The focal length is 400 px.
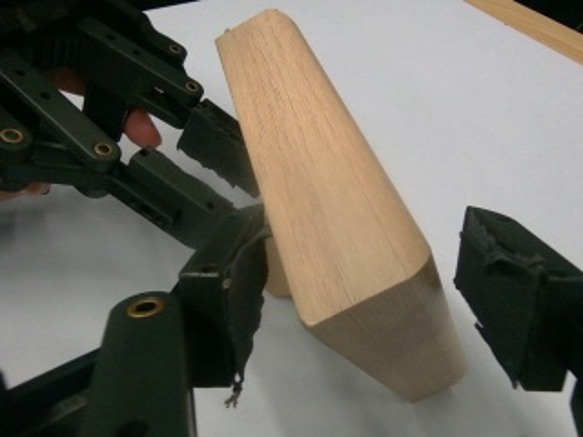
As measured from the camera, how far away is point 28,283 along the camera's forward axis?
21.8 centimetres

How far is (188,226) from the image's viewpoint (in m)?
0.141

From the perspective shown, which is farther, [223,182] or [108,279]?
[223,182]

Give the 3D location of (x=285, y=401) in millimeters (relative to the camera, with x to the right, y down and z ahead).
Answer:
(-2, 80, 172)

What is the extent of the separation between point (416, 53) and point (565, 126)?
0.144 meters

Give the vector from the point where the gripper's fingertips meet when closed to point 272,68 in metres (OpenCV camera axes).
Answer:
(-0.024, -0.054, 0.014)

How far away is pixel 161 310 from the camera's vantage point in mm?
65

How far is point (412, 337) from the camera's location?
0.104 metres

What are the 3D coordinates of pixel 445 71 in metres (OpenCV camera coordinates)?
(0.134, -0.128, 0.334)

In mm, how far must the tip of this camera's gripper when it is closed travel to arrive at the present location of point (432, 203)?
147

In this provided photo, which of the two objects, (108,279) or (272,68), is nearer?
(272,68)

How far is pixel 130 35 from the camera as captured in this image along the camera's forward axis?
0.172m

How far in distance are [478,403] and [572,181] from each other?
168mm

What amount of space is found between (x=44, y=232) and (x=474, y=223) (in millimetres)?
239

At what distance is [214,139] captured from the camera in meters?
0.166

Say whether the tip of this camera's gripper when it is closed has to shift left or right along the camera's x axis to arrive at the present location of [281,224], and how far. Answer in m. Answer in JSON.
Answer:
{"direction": "left", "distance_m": 0.020}

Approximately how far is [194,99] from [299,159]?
83 mm

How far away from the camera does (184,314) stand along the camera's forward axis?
0.230 feet

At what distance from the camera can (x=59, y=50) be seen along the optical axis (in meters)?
0.153

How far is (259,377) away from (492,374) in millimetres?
106

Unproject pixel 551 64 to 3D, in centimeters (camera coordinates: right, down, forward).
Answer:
(23.4, -13.9, 33.7)

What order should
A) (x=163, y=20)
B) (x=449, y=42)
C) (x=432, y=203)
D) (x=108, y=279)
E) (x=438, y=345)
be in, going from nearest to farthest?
(x=438, y=345), (x=108, y=279), (x=432, y=203), (x=449, y=42), (x=163, y=20)

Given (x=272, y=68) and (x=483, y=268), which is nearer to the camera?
(x=483, y=268)

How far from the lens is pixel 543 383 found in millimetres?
70

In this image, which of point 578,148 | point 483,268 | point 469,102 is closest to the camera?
point 483,268

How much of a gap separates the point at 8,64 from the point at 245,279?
0.363ft

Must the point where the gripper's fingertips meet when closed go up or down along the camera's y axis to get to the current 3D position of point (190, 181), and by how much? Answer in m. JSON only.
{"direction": "up", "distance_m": 0.019}
